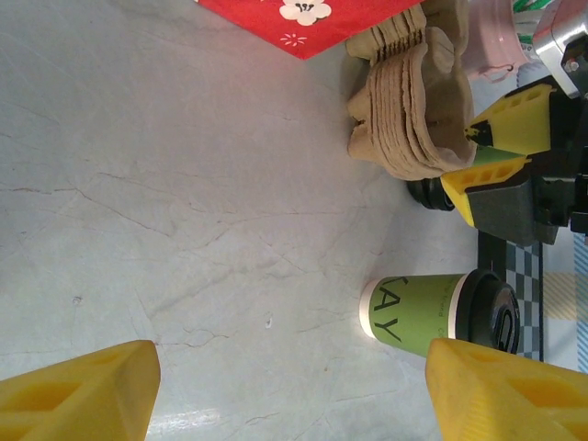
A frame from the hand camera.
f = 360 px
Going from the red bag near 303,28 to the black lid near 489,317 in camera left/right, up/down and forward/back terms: 13.8 centimeters to the right, 21.8 centimeters down and 0.5 centimeters back.
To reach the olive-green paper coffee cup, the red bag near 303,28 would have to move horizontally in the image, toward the right.
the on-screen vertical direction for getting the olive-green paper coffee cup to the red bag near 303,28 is up
